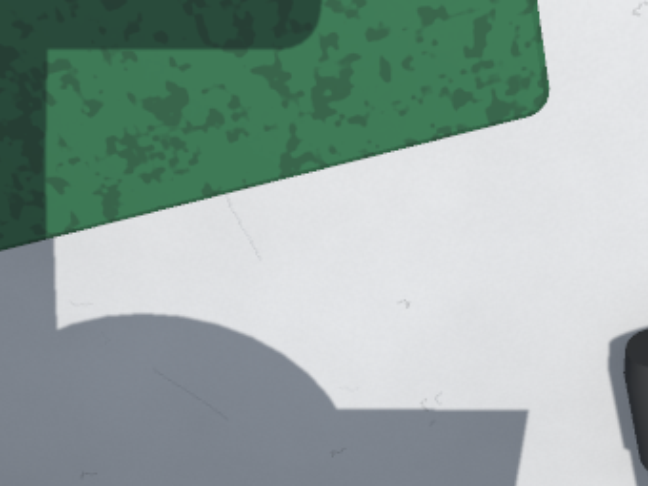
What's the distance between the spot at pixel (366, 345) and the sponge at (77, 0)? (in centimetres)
It comes to 8.5 centimeters.
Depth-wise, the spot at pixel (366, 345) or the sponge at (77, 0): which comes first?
It's the sponge at (77, 0).
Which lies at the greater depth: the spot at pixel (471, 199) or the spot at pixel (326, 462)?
It would be the spot at pixel (326, 462).
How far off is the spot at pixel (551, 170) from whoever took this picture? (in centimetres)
That's 13.9 centimeters.
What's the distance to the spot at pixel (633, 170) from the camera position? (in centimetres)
About 13.9 centimeters from the camera.
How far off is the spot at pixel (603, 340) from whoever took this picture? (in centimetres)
The camera is 15.7 centimeters from the spot at pixel (603, 340).
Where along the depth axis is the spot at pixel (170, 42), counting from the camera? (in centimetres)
Estimated at 10.0 centimeters.
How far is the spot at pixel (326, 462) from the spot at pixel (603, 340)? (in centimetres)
6.2 centimeters or so.
